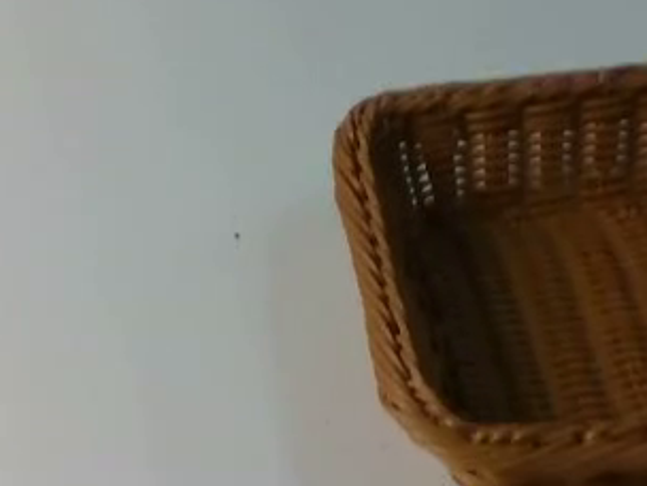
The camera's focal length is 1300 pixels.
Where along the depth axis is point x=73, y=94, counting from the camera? 658 millimetres or so.
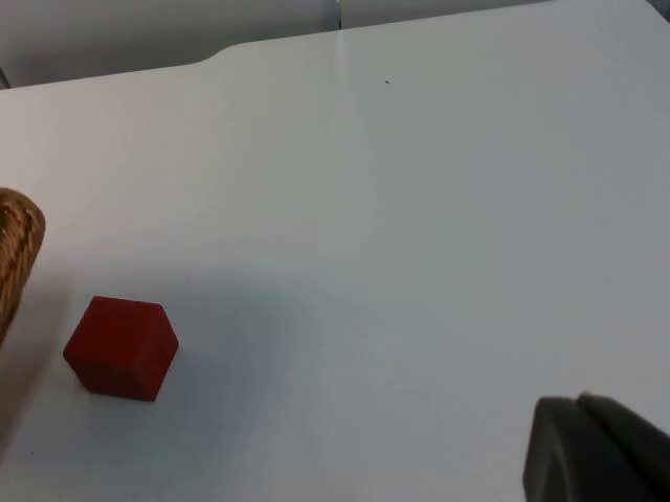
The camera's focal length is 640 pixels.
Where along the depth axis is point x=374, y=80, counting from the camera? 655 millimetres or so.
